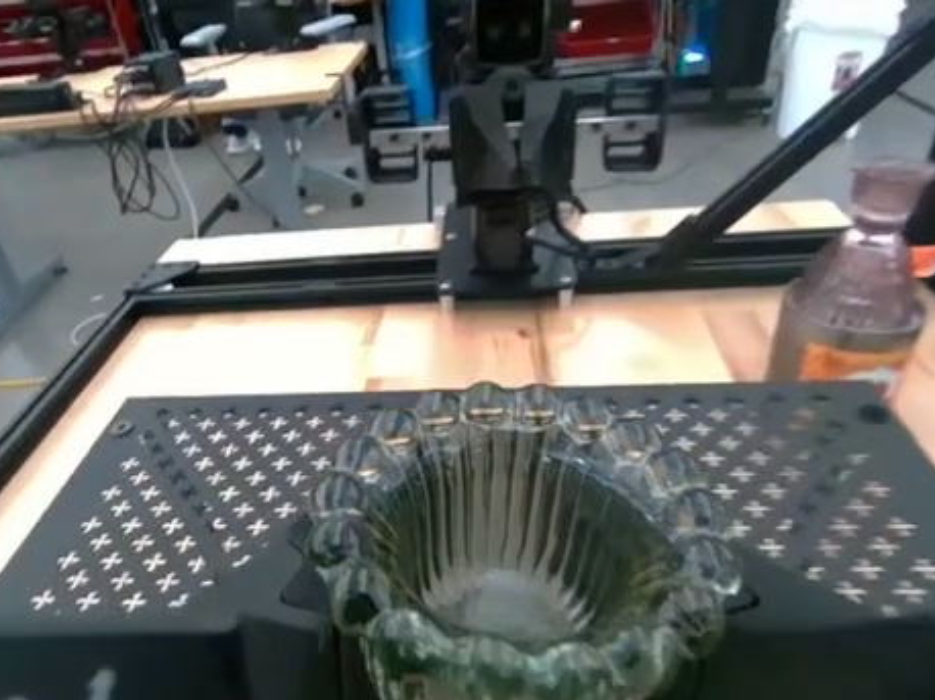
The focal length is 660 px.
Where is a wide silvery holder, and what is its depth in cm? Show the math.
Pixel: (523, 560)
Edge pixels: (311, 561), (731, 555)
Span in pixels = √((731 − 311)² + (561 − 555)²) = 420 px
Real span ≈ 4.4 cm
Distance = focal length × real span / span in pixels = 660 × 4.4 / 420 = 6.9 cm
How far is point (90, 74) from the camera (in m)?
2.150
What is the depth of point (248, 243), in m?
0.775
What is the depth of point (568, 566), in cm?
7.3
